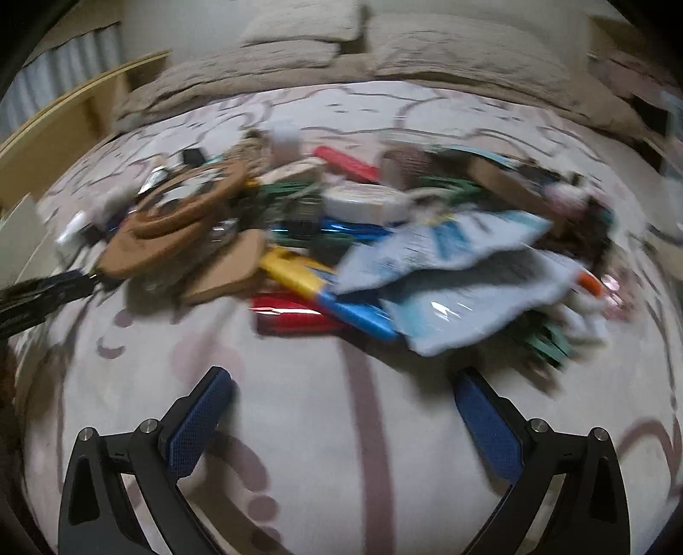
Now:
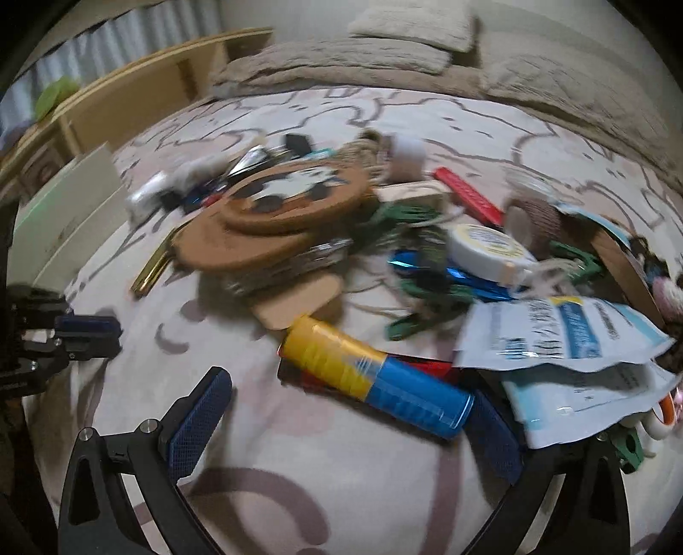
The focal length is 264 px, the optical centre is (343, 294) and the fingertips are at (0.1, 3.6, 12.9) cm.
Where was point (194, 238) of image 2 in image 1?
[113, 252]
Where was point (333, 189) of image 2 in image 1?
[218, 182]
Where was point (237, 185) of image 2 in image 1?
[142, 201]
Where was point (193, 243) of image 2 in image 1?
[113, 256]
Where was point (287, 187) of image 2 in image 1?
[182, 191]
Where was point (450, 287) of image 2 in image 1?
[326, 234]
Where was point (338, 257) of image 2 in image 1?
[230, 235]
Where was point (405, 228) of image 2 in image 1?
[287, 201]
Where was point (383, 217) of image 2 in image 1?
[263, 196]
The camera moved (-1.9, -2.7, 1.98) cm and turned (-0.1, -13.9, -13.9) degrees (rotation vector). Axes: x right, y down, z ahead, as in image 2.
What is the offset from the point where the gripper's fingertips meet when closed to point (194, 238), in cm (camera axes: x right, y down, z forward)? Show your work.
Match in image 1: (113, 252)
Lens distortion: too large to triangulate
Depth: about 13.7 cm
Right of the camera: about -8.9 cm
Down from the camera: about -3.3 cm
Offset = (right, down, depth) - fingertips = (-8.9, -3.3, 13.7) - (0.1, 3.6, 12.9) = (-9.0, -6.9, 0.8) cm
Is that point where the fingertips would close? no
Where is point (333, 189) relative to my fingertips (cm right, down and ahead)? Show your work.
Match in image 1: (218, 182)
Lens distortion: too large to triangulate
Depth: about 14.0 cm
Right of the camera: about -0.6 cm
Down from the camera: about -5.9 cm
Offset = (right, down, depth) - fingertips = (-0.6, -5.9, 14.0) - (0.1, 3.6, 12.9) = (-0.7, -9.5, 1.1) cm
Is that point where the fingertips would close? no
